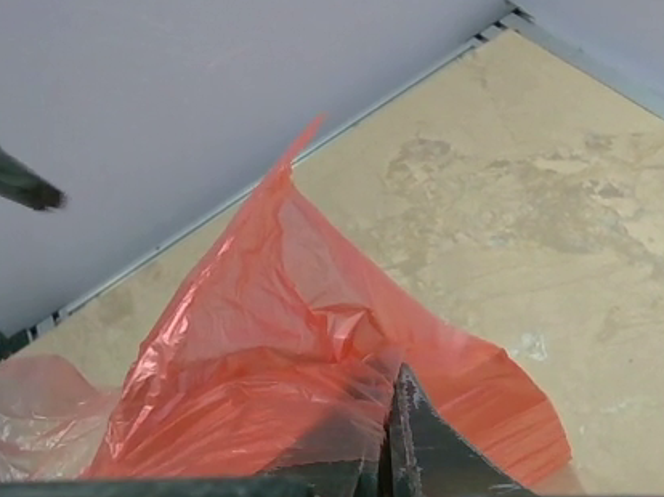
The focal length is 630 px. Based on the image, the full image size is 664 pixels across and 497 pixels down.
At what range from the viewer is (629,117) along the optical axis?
604 mm

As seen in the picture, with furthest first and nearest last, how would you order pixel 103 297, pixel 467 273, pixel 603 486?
pixel 103 297 > pixel 467 273 > pixel 603 486

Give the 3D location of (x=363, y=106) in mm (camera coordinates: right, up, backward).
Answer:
(40, 174, -793)

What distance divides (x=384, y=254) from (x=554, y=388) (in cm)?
21.3

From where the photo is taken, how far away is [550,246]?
546 mm

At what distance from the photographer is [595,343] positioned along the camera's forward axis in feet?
1.557

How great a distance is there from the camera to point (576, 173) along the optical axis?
1.919 ft

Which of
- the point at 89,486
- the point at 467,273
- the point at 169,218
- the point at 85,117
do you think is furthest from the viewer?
the point at 169,218

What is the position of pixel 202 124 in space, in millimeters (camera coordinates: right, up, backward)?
(-141, 136, -729)

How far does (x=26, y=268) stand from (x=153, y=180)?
173mm

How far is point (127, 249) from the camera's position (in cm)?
78.0

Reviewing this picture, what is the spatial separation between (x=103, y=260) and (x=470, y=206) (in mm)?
441

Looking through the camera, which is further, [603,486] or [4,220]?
[4,220]

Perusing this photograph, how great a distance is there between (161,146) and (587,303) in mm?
479

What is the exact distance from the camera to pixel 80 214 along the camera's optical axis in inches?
28.65

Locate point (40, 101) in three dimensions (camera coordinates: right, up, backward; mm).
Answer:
(-277, 139, -641)

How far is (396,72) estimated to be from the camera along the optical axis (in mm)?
802

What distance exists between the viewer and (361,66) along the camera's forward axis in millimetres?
774

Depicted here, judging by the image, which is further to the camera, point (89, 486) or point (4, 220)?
point (4, 220)

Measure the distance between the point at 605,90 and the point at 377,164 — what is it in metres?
0.248

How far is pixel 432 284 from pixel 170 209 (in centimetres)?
35.6

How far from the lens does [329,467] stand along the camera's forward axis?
0.082 metres

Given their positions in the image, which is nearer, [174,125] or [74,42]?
[74,42]
